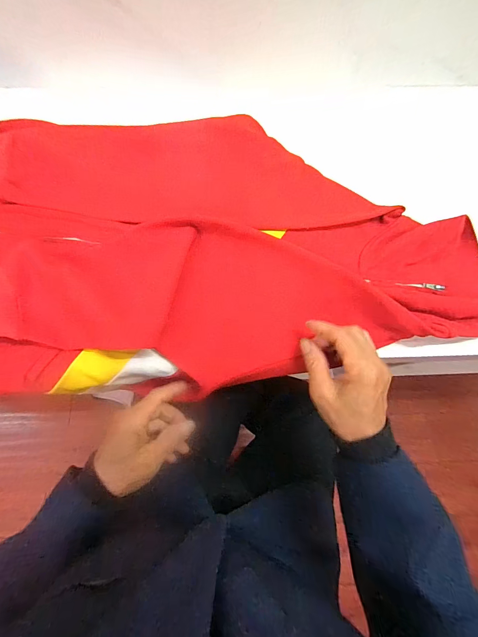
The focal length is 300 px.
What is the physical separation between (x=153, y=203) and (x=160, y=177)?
0.046m

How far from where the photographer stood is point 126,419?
30.3 centimetres

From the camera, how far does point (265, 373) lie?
374 millimetres

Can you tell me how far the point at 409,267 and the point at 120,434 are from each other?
0.413m

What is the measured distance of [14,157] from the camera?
1.193 ft

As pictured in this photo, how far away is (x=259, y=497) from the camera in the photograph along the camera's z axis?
445 mm

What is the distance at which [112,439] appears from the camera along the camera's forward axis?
11.58 inches

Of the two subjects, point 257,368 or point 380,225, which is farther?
point 380,225

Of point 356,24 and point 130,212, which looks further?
point 356,24

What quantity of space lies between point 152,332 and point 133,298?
0.154ft

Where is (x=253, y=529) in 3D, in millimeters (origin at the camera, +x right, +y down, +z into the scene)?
(8, 243, 377)

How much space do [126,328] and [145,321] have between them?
24 mm

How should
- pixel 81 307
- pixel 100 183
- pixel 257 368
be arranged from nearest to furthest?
pixel 81 307
pixel 257 368
pixel 100 183

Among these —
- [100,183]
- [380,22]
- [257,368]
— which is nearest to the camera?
[257,368]

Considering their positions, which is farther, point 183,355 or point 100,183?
point 100,183

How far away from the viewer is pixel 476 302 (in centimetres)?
41.5

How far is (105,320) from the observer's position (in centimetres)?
32.9

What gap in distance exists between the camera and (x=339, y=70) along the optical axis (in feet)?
1.781

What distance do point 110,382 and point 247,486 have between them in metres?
0.254

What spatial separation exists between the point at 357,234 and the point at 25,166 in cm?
48.8

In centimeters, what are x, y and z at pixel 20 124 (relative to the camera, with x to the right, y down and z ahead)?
(-33.8, -29.8, 37.8)

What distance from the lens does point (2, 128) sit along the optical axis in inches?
14.52

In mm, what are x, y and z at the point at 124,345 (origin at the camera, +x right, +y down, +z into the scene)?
(-141, 30, 335)
